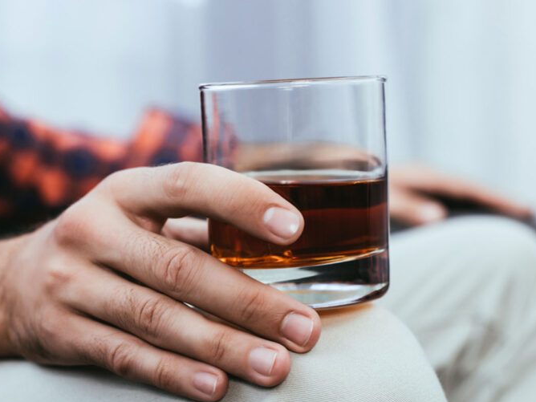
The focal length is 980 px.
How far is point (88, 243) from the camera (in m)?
0.437
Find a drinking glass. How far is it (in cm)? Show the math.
Position in the image: (310, 176)
Edge pixels: (275, 79), (347, 305)
Span in pixels = sqrt((347 - 275)^2 + (305 - 79)^2) = 237 px
Actual span ≈ 10.1 cm
Depth = focal length * actual span / span in pixels = 980 * 10.1 / 237 = 41.8 cm
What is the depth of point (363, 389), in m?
0.422
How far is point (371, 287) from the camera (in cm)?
43.0
